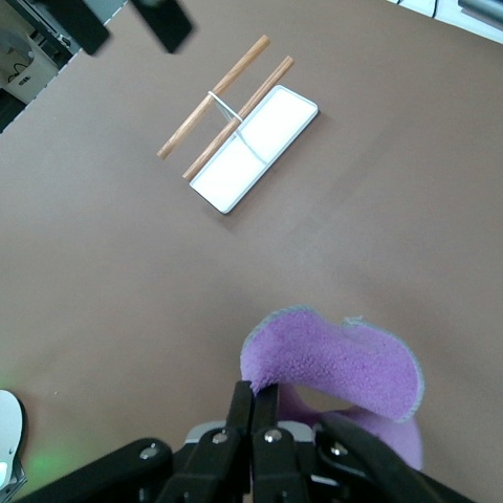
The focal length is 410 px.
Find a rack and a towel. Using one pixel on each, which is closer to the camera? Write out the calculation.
Rack: at (260, 140), depth ≈ 69.6 cm
Towel: at (344, 367), depth ≈ 16.0 cm
Compare the depths: 16.0 < 69.6
Closer to the camera: towel
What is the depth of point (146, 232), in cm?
71.8
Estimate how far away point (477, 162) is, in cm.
56.0
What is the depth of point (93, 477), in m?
0.098
